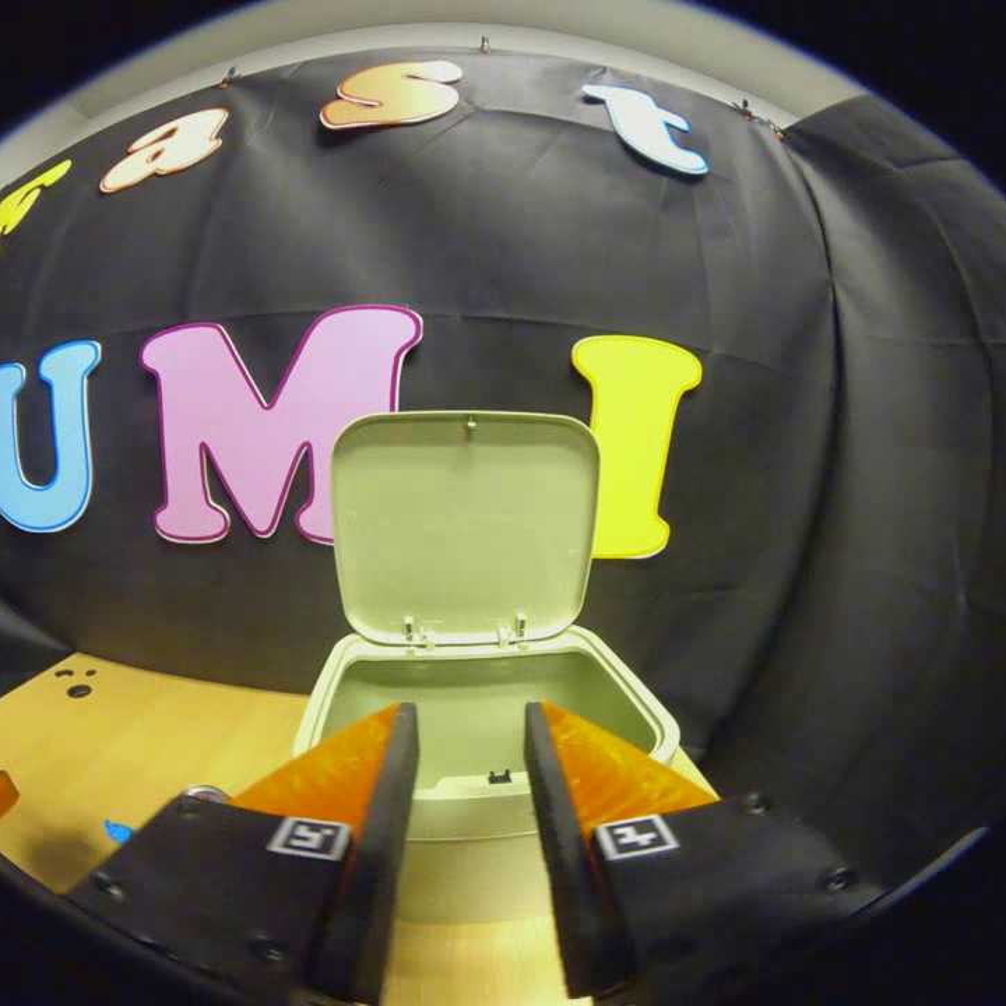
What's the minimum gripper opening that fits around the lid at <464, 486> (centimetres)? About 19.0cm
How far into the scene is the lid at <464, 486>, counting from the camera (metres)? About 0.308m
